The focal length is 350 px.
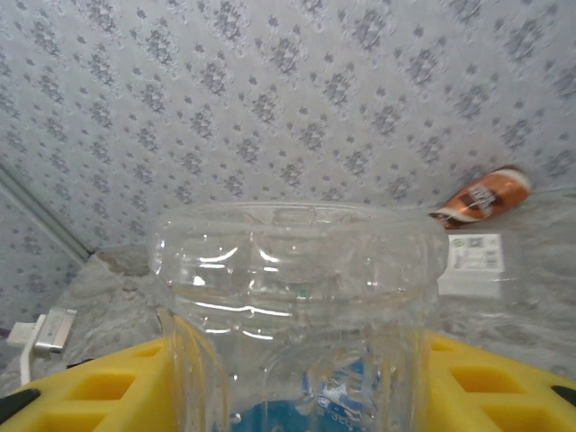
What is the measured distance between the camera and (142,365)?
7.2 cm

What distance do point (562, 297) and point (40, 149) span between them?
892mm

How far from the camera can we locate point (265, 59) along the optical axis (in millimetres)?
494

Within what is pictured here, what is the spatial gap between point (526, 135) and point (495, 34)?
0.156 metres

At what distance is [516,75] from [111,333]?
74.6 centimetres

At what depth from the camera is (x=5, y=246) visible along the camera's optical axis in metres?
0.736

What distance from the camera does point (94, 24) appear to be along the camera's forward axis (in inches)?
19.83

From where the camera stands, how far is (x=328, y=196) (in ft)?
2.097

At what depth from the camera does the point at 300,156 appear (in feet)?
1.941

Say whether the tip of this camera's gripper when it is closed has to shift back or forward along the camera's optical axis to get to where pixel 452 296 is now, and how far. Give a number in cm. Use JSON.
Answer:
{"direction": "forward", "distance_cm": 36.4}

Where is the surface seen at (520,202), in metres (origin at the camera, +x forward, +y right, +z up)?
(0.506, 0.336, 0.020)

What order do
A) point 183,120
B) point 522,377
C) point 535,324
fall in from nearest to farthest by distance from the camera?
point 522,377, point 535,324, point 183,120

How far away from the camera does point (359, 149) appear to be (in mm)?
563

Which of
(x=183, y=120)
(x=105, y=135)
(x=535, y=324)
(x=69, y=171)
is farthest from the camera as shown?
(x=69, y=171)

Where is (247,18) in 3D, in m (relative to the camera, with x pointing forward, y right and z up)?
(0.461, -0.056, 0.261)

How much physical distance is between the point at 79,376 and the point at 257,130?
0.533 metres

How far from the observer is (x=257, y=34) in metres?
0.472

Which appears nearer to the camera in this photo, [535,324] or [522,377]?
[522,377]

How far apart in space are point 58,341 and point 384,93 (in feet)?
1.597

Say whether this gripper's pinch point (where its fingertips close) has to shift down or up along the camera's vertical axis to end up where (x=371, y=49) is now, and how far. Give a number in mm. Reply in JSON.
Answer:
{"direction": "up", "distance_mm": 255}

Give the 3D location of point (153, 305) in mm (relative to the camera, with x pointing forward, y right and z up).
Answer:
(642, -249, -163)

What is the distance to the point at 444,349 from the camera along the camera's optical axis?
3.09 inches

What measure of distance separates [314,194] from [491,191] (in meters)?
0.283

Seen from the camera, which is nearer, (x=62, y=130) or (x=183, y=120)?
(x=183, y=120)

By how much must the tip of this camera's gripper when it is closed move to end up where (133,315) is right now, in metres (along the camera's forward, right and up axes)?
(0.547, -0.286, -0.146)

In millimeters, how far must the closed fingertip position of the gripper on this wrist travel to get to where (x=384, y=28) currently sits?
457

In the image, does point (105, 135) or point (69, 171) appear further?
point (69, 171)
